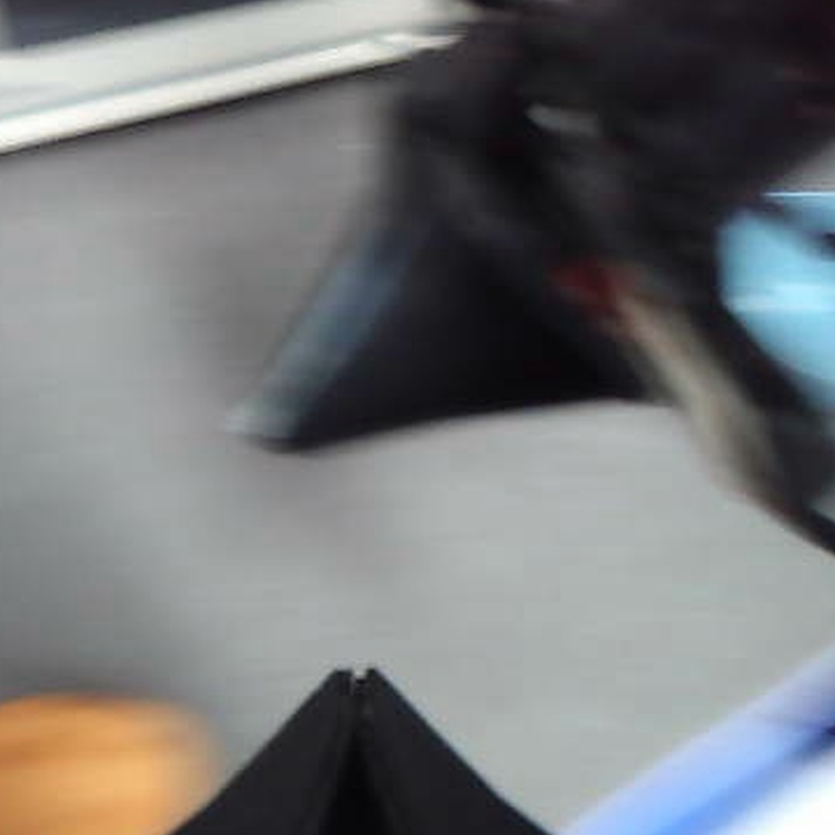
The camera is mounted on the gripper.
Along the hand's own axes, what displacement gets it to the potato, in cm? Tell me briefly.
10.4 centimeters to the left, 14.7 centimeters down and 19.2 centimeters forward, gripper frame.
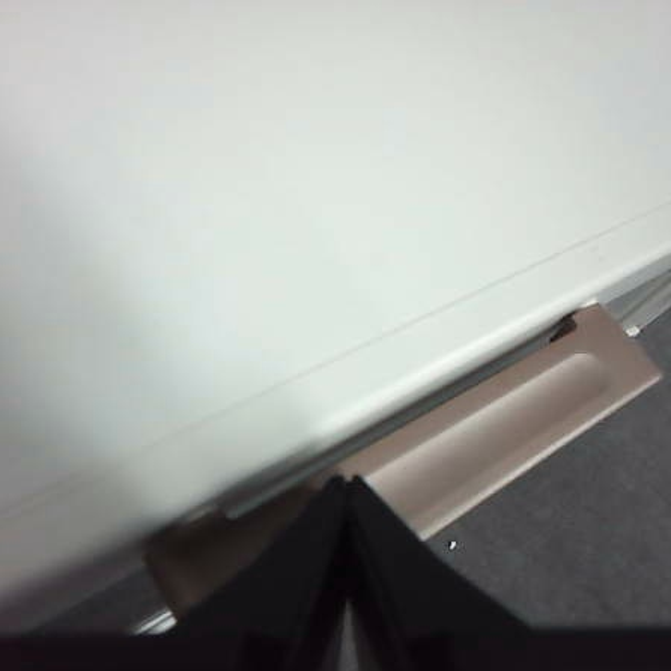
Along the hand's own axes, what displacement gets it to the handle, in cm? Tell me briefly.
3.8 centimeters to the right, 0.2 centimeters up and 3.9 centimeters forward, gripper frame.
